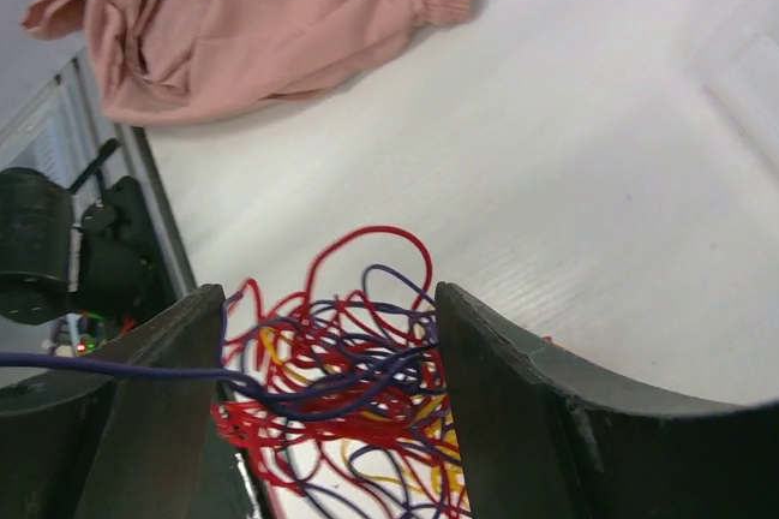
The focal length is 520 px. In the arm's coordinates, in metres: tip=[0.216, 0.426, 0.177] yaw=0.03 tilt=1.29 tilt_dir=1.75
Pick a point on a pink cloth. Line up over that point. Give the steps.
Pink cloth: pixel (231, 27)
Going straight down, the gripper lands at: (467, 357)
Error right in the picture ~ -0.151 m
Error up in the picture ~ 0.260 m
Picture right, in the arm's axes = (cos(yaw), sin(yaw)) = (cos(0.03), sin(0.03)) = (1.000, 0.030)
Picture up, in the arm's axes = (-sin(yaw), cos(yaw)) = (-0.030, 1.000)
Move = error right * picture right + error up * picture up = -0.151 * (1.000, 0.030) + 0.260 * (-0.030, 1.000) = (-0.159, 0.255) m
Target = tip + move = (0.216, 0.426) + (-0.159, 0.255) = (0.057, 0.681) m
Distance to move = sqrt((-0.159)**2 + 0.255**2) = 0.301 m
Already lined up (within 0.02 m)? 0.301 >= 0.02, so no
